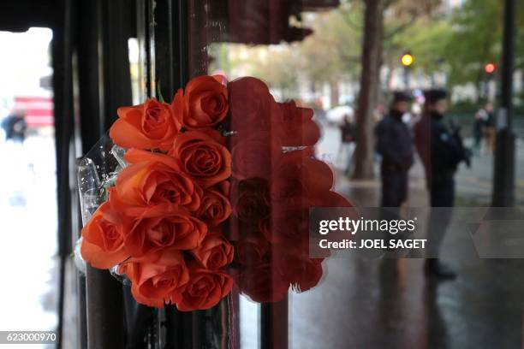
Looking through the camera, the orange rose located at (156, 182) is about 0.76 m away.
Along the camera's viewing axis, the spot at (203, 156) is 0.79 m out.
The depth of the spot at (156, 268) is 0.78 m.
